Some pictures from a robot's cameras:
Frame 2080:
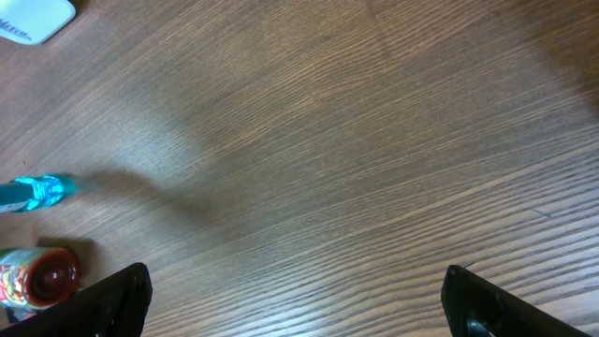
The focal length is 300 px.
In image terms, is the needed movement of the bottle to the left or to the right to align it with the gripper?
right
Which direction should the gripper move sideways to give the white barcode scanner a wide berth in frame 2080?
right
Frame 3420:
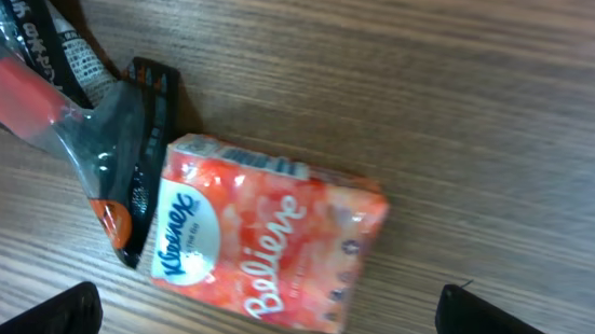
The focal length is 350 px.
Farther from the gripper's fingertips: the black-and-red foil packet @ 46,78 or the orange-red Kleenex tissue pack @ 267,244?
black-and-red foil packet
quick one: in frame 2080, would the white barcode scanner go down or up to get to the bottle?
down
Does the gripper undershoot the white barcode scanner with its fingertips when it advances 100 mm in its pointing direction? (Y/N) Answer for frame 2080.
Y
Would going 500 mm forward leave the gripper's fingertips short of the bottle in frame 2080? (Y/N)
N
